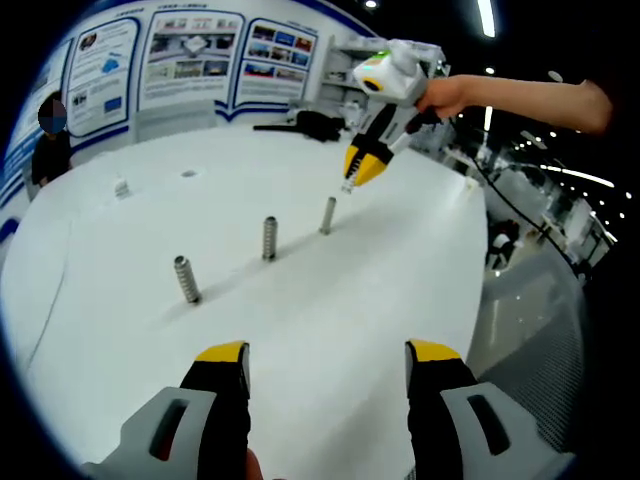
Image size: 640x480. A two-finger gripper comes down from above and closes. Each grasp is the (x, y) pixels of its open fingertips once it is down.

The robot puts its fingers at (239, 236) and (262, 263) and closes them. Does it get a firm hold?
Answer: No

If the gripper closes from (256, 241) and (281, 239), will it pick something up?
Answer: Yes

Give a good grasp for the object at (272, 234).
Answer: [[249, 246], [288, 236]]

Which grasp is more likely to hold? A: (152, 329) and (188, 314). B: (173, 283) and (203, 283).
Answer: B

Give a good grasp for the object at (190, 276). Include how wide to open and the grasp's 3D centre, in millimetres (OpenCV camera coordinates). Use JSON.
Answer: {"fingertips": [[170, 290], [205, 277]], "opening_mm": 38, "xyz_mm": [-127, 37, 167]}

